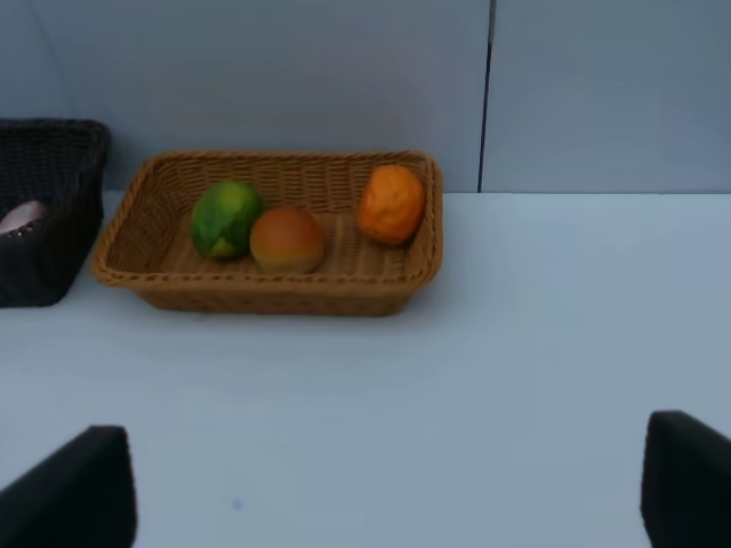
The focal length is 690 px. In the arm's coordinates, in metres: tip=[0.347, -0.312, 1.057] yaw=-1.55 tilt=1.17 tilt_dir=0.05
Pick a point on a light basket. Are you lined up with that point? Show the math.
Light basket: at (275, 290)
Spot straight below the gripper: below the image
Offset right in the image ≈ -0.095 m
Offset up in the image ≈ 0.319 m
Image right, in the arm's axes = (cos(yaw), sin(yaw)) = (cos(-1.55), sin(-1.55)) = (0.021, -1.000)
Image up, in the arm's axes = (-sin(yaw), cos(yaw)) = (1.000, 0.021)
Move = offset right × image right + offset up × image up = -0.095 × (0.021, -1.000) + 0.319 × (1.000, 0.021) = (0.317, 0.102) m
Goal = tip + move = (0.347, -0.312) + (0.317, 0.102) = (0.664, -0.210) m
Length of the move = √(0.317² + 0.102²) = 0.333 m
Lined up (within 0.02 m)? 0.333 ≥ 0.02, so no
